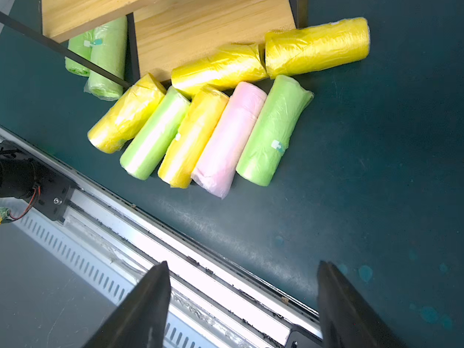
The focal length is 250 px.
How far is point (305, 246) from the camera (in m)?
0.34
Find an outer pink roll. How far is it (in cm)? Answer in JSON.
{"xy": [214, 169], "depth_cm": 33.7}
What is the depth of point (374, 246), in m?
0.32
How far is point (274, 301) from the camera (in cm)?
33.6
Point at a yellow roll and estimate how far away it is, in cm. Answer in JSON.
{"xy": [318, 47], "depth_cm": 33.1}
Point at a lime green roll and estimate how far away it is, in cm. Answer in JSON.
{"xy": [288, 99], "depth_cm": 33.3}
